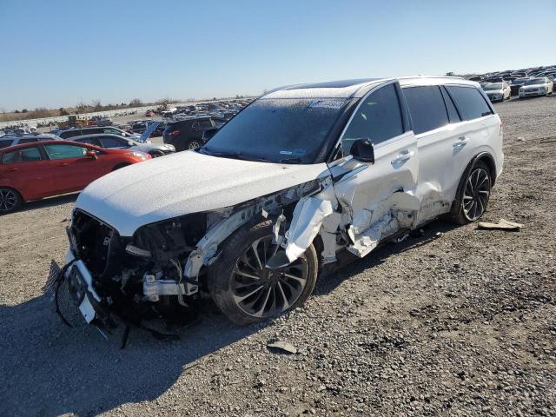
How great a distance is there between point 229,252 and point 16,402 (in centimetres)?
173

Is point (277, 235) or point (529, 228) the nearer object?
point (277, 235)

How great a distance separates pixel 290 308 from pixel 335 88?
2.27 m

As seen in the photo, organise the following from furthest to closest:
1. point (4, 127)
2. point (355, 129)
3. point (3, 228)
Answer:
point (4, 127) → point (3, 228) → point (355, 129)

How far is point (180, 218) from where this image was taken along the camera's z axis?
3.08 m

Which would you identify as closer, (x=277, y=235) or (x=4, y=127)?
(x=277, y=235)

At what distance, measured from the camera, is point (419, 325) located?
126 inches

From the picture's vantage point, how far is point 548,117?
17.2 metres

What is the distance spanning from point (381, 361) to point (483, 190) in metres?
3.50

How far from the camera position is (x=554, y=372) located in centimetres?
258

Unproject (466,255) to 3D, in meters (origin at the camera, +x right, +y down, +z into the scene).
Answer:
(2.02, 0.51, 4.37)

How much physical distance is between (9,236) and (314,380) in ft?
21.3

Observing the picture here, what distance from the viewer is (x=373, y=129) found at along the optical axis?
391 centimetres

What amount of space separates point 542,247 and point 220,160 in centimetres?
356

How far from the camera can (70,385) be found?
2857 millimetres

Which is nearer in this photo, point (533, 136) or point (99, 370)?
point (99, 370)

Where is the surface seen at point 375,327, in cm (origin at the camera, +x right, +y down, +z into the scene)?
(77, 94, 321)

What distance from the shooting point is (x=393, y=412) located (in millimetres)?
2379

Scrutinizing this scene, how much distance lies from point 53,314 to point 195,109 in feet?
227

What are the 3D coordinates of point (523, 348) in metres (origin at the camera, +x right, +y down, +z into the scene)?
(1.71, 0.98, 2.83)

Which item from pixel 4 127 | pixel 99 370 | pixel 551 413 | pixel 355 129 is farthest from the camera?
pixel 4 127

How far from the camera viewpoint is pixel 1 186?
9.00 metres

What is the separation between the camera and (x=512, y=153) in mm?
10102
